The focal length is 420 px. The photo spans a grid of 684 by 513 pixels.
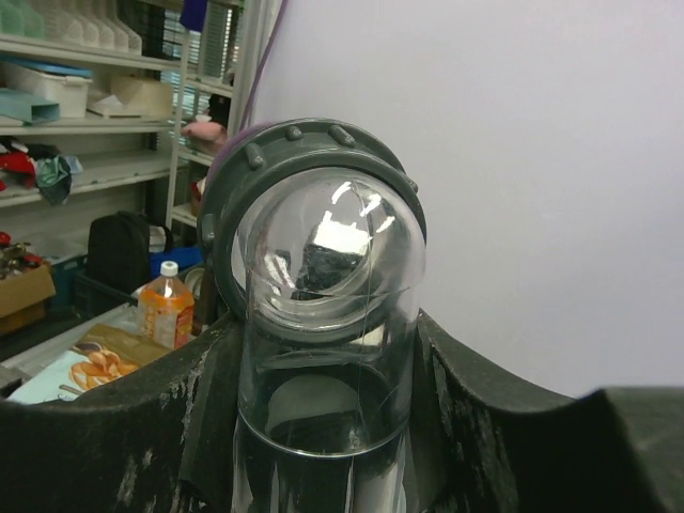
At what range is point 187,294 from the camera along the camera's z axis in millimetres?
860

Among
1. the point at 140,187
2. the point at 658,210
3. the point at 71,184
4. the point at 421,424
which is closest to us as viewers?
the point at 421,424

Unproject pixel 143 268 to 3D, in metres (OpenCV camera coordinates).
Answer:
(-1.002, 0.050, 2.080)

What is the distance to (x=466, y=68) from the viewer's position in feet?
1.868

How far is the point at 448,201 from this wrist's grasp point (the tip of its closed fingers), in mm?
506

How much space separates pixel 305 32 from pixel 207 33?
7.105ft

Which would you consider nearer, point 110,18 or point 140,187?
point 110,18

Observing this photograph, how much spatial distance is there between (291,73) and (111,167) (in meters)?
2.189

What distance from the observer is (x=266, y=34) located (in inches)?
25.08

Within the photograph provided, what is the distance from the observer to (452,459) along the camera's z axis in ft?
0.259

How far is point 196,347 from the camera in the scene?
0.332 feet

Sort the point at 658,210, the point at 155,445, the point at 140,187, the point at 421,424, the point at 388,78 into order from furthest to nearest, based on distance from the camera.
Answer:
the point at 140,187 > the point at 388,78 > the point at 658,210 > the point at 421,424 > the point at 155,445

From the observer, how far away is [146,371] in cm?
8.7

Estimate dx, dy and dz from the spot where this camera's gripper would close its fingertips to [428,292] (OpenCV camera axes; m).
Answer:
(0.137, 0.033, 0.514)

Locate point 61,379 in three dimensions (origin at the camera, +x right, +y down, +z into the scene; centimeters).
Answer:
(-47.0, 20.1, 68.8)

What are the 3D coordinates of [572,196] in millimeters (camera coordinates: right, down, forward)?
(304, -84, 557)

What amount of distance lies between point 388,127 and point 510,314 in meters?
0.333

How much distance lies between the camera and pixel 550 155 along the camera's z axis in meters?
0.557

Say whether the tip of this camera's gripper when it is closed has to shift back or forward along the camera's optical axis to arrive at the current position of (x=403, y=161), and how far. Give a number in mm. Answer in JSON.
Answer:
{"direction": "forward", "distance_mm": 479}

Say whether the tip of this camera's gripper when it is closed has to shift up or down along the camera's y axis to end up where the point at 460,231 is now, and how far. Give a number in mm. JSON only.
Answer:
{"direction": "up", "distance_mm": 60}

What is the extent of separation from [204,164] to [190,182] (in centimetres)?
26.7

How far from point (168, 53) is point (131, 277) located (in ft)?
4.512

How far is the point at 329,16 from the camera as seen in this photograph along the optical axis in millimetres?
616

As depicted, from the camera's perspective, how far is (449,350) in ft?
0.322

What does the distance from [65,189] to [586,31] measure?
2250mm

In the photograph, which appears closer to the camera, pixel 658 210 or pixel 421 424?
pixel 421 424

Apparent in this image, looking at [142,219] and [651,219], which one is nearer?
[651,219]
